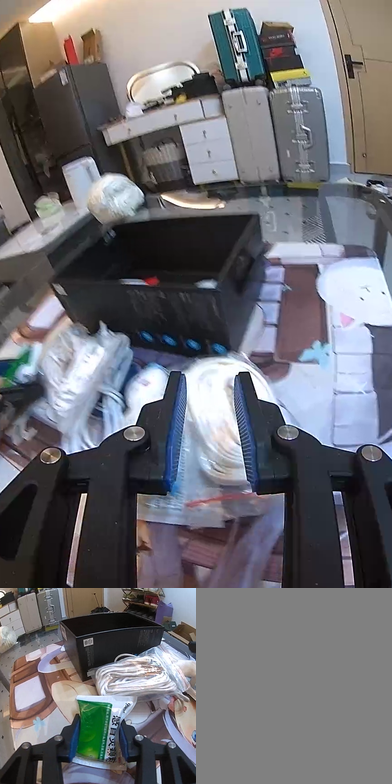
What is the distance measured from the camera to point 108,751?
0.092 m

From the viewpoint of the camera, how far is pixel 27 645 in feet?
4.337

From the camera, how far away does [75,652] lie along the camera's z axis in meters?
0.146

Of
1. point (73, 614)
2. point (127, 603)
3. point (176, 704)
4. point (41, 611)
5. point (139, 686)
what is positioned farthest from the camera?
point (73, 614)

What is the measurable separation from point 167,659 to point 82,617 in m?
0.186

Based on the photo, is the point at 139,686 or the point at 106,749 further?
the point at 139,686

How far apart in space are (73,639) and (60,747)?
0.407ft

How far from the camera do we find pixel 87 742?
9.7cm

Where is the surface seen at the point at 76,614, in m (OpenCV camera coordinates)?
(-0.474, -1.573, 2.075)

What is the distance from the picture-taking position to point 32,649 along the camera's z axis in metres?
1.191

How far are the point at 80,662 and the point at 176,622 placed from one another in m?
1.703

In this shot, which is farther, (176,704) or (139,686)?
(176,704)

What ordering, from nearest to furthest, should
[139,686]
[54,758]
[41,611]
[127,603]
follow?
[54,758], [139,686], [41,611], [127,603]

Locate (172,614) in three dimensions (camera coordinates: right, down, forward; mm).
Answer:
(1050, -1008, 1071)

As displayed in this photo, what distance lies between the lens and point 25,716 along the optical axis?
0.134 metres

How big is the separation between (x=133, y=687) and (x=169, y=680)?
0.048 m

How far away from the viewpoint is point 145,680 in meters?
0.123

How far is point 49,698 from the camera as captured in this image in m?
0.156

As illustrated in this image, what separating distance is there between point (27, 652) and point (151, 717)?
1.466 metres

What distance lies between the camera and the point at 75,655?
0.150 meters

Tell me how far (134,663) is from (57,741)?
0.119m

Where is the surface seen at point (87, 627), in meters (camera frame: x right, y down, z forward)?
(-0.023, -0.131, 0.229)
